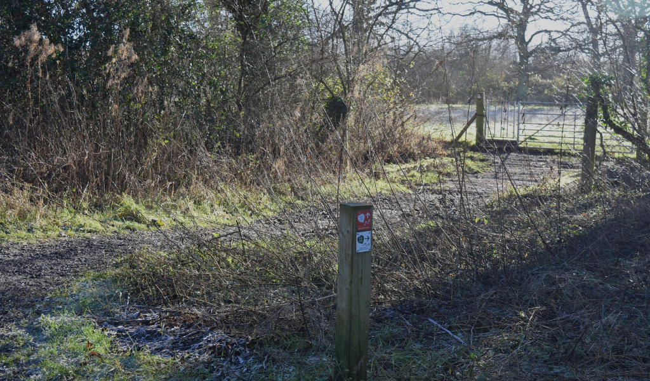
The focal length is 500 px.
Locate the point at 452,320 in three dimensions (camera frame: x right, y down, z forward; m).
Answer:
(0.94, 0.96, 3.68)

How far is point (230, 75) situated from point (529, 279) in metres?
7.07

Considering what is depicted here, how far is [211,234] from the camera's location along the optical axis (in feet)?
19.8

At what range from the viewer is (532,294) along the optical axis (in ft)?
12.8

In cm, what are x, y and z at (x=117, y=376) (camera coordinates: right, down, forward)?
(-124, 112, 301)

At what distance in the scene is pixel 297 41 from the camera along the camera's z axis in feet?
33.7

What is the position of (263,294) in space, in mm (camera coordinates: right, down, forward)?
(-514, 867, 4164)

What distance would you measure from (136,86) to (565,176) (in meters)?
7.94

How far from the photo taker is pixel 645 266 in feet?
13.7

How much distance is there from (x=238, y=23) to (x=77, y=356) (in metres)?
7.62

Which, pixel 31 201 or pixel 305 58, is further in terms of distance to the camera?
pixel 305 58

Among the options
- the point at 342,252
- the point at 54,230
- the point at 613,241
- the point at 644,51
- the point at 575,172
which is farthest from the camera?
the point at 575,172

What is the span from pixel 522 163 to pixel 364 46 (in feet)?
18.7

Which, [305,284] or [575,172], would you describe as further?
[575,172]

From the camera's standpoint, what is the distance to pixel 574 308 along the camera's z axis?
364 centimetres

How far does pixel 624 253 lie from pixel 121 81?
702 centimetres

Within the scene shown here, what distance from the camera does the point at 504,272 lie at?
4.23m

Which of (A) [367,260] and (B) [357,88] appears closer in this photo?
(A) [367,260]

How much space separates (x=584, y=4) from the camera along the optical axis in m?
8.23

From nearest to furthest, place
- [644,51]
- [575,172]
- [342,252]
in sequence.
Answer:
[342,252] → [644,51] → [575,172]

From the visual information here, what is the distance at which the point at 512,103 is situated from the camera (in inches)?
976

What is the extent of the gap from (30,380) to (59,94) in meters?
5.46

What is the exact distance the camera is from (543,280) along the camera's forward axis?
4082 mm
